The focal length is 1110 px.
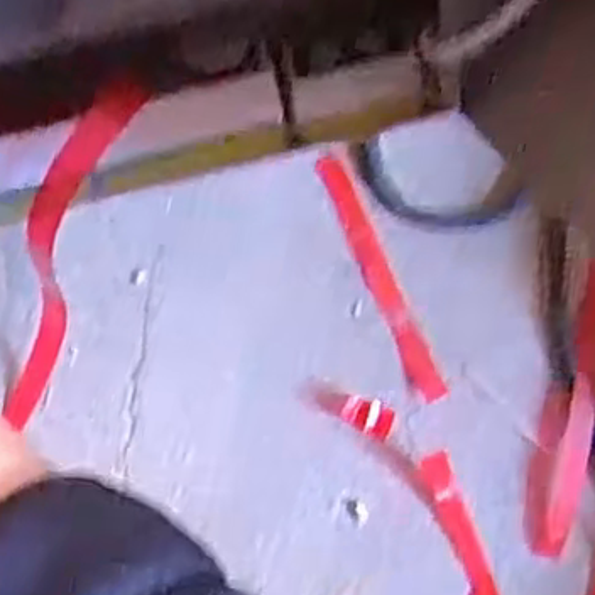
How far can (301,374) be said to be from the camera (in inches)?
18.79

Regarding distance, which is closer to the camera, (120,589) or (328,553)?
(120,589)

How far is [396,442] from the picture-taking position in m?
0.47

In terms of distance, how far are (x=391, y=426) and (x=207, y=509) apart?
0.286 feet

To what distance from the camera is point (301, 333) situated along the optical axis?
1.566 feet

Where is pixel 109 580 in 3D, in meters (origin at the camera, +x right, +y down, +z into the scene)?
(-0.033, 0.049, 0.190)

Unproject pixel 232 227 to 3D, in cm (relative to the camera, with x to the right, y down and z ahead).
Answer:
(-2.8, -3.0, 47.7)

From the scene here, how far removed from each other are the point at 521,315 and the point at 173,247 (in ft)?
0.49

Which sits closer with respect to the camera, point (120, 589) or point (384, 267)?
point (120, 589)

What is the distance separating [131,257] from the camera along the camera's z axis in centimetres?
47.3

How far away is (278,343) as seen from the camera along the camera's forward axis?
1.569 ft

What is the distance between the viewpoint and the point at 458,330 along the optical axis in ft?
1.58

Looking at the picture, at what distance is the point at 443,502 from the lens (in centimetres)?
47.2

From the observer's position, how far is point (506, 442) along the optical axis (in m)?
0.48

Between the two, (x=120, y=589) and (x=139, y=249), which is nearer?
(x=120, y=589)

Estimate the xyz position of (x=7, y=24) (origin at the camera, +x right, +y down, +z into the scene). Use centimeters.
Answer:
(-7.8, -7.4, 30.6)

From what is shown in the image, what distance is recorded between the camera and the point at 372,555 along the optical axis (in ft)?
1.56

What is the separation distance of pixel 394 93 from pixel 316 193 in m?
0.12

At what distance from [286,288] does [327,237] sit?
28 millimetres

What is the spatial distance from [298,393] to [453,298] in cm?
7.9

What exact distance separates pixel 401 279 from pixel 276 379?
0.07 m
